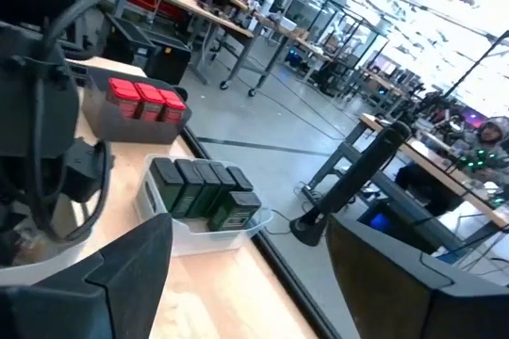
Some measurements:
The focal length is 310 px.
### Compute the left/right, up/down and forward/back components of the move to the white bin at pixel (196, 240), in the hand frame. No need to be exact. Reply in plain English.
The move is 4 centimeters to the left, 19 centimeters down and 27 centimeters forward.

